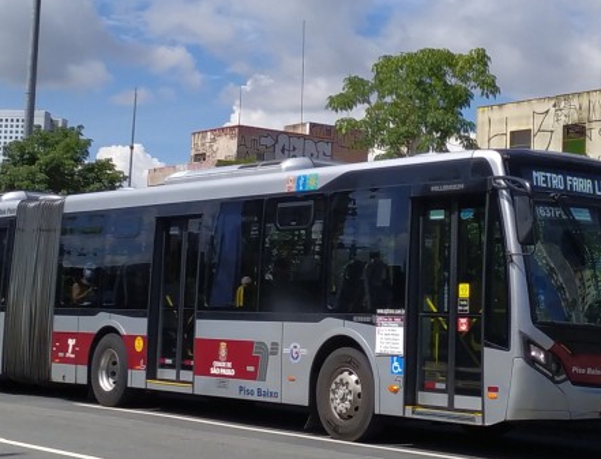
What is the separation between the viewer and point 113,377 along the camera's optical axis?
1769 cm

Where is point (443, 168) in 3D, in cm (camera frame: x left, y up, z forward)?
(-159, 68, 1299)

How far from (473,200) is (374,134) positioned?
533 inches

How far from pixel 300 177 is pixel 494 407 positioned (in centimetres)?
427

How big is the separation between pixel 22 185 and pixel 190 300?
19.4 meters

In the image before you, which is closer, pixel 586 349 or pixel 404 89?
pixel 586 349

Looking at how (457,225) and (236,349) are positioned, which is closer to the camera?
(457,225)

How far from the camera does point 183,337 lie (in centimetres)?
1642

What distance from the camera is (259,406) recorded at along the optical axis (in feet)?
60.8

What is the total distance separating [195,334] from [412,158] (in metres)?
4.38

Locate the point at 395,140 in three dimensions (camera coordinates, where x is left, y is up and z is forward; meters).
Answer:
(-2.10, 1.95, 25.76)

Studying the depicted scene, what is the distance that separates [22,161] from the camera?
35.4 m

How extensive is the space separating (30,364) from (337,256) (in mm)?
7287

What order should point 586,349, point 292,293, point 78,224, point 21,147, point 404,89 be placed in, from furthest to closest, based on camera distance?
point 21,147 > point 404,89 > point 78,224 > point 292,293 > point 586,349

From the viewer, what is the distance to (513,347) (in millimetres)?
11911

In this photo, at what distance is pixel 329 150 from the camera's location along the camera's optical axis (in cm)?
6637

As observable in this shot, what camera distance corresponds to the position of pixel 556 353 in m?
12.0

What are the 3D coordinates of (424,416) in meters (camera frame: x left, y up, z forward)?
(-1.35, -2.04, 12.77)

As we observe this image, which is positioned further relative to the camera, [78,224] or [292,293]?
[78,224]

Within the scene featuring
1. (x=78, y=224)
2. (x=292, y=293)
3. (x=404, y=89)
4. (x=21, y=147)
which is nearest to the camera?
(x=292, y=293)

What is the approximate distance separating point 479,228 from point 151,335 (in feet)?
20.2

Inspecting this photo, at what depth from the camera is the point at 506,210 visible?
12198mm

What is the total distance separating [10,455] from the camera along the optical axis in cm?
1164
